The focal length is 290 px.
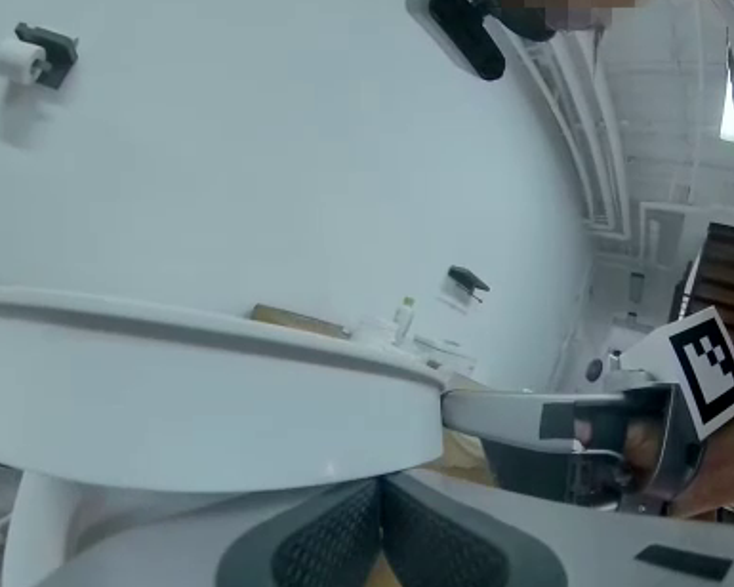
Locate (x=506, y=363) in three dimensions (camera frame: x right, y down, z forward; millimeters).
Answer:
(1088, 530, 2077)

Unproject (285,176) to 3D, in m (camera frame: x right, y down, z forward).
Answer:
(-0.249, -0.361, 0.850)

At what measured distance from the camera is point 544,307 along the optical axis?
238.0cm

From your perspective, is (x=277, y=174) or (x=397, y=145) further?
(x=397, y=145)

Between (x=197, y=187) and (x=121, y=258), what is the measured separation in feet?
0.89

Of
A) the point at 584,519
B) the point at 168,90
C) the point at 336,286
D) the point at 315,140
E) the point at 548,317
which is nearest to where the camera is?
the point at 584,519

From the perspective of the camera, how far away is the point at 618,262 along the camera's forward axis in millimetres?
3313

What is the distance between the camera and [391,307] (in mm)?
1215

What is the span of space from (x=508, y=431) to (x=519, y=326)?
7.421 ft

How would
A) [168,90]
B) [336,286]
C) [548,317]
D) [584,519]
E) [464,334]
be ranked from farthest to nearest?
[548,317] > [464,334] > [336,286] > [168,90] > [584,519]

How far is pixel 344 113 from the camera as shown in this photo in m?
0.92

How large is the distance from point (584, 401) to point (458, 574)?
12.1cm

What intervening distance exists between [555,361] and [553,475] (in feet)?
12.12

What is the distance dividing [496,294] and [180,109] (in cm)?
180.0

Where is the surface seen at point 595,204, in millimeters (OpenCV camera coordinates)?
(2352, -978, 2502)

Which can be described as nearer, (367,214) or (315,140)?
(315,140)

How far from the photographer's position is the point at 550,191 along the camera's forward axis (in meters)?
2.05

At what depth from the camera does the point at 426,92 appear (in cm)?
111.6

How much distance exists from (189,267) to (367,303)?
64.0 centimetres

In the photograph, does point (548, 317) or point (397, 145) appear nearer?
point (397, 145)

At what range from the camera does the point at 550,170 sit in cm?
198.7

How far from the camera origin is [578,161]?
1.99m

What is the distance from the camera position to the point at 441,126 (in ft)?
3.95
